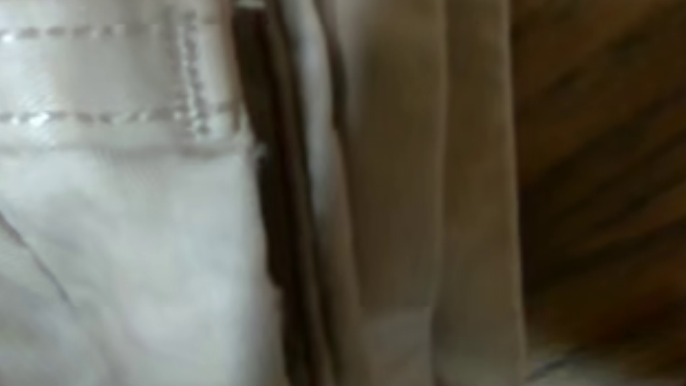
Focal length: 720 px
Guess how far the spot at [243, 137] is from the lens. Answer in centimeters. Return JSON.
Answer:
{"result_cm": 8.3}
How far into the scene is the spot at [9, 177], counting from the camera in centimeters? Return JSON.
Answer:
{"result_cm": 9.2}
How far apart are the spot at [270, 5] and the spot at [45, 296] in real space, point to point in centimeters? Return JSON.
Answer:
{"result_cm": 5.3}
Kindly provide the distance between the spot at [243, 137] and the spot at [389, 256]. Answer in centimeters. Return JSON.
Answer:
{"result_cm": 2.3}
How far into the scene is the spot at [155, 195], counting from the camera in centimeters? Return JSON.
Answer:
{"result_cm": 8.6}
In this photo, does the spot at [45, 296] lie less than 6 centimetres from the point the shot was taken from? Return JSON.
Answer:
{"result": false}
